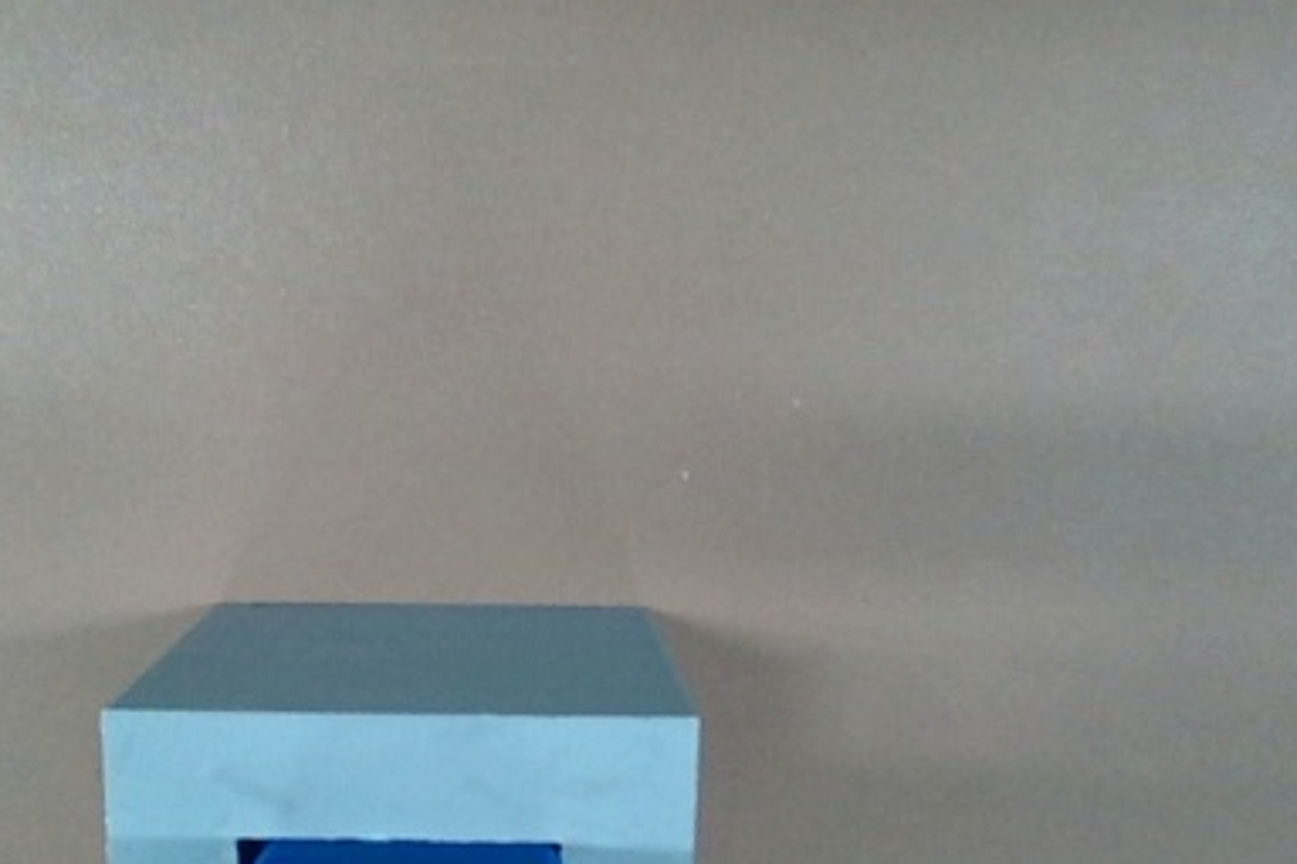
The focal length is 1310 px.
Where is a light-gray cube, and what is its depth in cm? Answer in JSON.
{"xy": [408, 760], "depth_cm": 19.2}
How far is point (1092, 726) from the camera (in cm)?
27.2
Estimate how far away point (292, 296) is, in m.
0.258
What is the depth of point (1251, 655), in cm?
26.9
